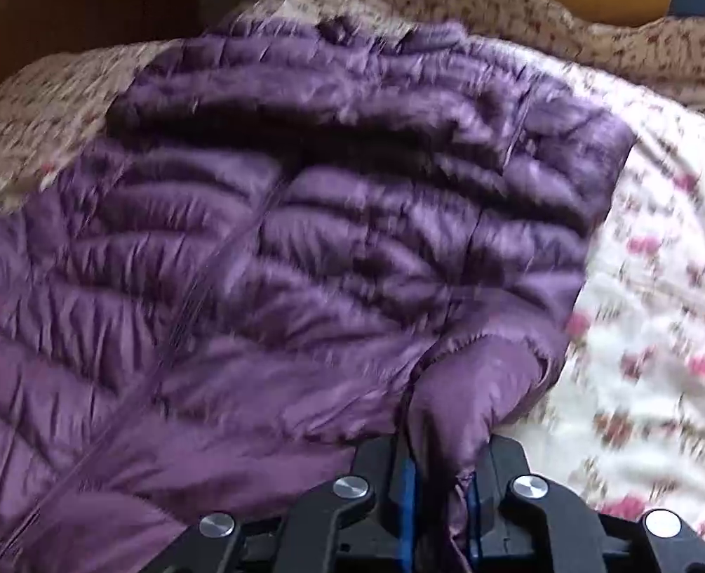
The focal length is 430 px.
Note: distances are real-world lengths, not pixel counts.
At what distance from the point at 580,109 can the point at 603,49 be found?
613 millimetres

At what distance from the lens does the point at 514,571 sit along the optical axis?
0.06 m

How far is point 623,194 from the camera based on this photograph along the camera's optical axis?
29.3 cm

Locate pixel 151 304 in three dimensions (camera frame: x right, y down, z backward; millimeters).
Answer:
(-113, 9, -222)

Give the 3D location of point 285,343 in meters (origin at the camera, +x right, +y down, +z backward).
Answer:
(-0.035, 0.029, -0.221)

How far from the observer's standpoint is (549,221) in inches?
10.30

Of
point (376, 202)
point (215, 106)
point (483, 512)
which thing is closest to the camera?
point (483, 512)

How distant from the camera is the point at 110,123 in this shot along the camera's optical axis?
0.35 meters

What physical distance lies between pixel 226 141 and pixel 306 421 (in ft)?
0.79

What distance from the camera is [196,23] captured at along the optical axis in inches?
59.14

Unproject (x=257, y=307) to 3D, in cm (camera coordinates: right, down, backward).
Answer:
(-5.3, 1.1, -23.2)

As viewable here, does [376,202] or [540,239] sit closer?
[540,239]

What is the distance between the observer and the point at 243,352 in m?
0.21

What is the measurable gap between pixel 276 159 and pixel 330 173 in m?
0.05

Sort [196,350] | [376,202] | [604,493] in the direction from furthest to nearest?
[376,202] → [196,350] → [604,493]

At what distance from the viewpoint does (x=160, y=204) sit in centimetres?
27.0

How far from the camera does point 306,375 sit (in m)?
0.20

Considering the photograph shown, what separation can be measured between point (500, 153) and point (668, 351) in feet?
0.58

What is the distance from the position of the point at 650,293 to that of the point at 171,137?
0.39 meters

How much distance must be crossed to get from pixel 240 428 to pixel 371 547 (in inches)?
4.89

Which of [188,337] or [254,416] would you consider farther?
[188,337]

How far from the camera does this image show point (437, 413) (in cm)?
10.4

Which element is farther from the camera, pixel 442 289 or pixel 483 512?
pixel 442 289
